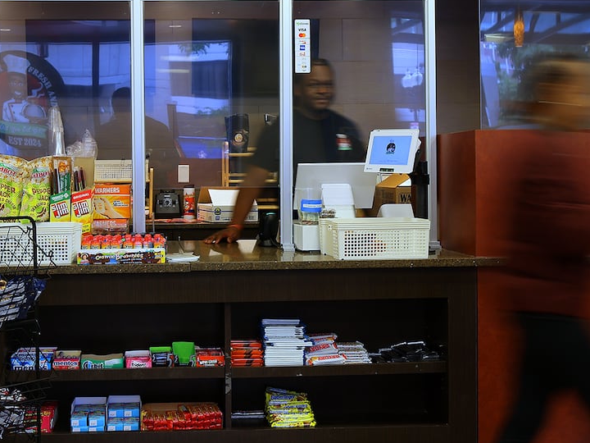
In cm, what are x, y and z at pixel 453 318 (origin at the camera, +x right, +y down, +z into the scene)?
(66, 41, 343)

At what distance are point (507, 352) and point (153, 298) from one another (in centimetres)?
151

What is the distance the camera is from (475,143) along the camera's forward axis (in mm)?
3457

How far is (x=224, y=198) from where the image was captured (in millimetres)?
5914

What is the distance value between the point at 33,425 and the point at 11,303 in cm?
50

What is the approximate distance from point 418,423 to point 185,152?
10.6ft

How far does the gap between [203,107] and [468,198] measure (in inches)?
117

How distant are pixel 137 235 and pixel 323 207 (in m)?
0.94

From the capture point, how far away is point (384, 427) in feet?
11.2

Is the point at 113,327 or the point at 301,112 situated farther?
the point at 301,112

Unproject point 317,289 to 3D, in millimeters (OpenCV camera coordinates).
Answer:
(89, 284, 3347)

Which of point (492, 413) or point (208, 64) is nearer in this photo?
point (492, 413)

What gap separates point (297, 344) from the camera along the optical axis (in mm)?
3403

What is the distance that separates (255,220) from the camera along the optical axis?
560 centimetres

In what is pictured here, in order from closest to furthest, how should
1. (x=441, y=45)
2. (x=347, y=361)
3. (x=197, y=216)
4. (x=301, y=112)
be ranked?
(x=347, y=361) < (x=301, y=112) < (x=197, y=216) < (x=441, y=45)

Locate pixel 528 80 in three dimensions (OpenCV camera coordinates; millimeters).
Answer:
(766, -469, 2692)

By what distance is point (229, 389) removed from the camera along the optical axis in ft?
10.9

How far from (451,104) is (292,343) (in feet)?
14.7

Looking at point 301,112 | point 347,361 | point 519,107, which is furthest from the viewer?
point 301,112

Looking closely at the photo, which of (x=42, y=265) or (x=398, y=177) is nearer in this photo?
(x=42, y=265)

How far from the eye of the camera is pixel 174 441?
10.7 ft

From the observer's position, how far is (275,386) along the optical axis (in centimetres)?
373

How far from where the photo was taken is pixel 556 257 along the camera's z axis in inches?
99.1
